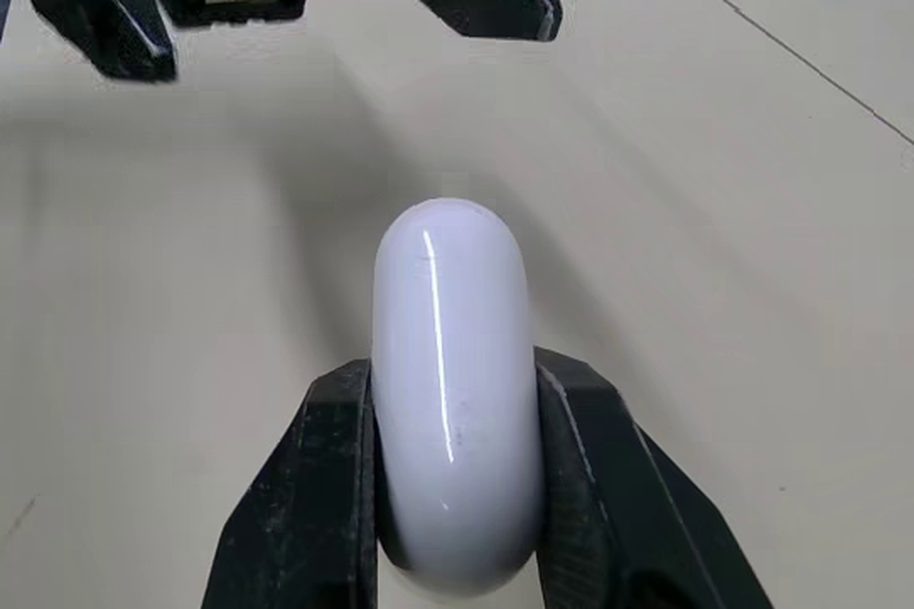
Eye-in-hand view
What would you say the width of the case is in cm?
The case is roughly 1.9 centimetres across.
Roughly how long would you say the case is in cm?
Along its longest axis, the case measures 5.1 centimetres.
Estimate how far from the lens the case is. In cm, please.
The distance from the camera to the case is 7.6 centimetres.
